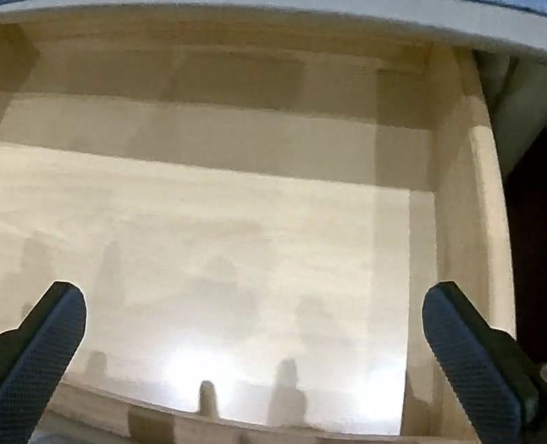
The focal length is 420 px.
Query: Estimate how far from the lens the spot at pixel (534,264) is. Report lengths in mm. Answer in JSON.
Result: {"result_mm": 249}
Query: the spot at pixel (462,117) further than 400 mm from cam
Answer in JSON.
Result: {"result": false}
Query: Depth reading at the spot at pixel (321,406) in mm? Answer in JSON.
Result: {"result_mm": 219}
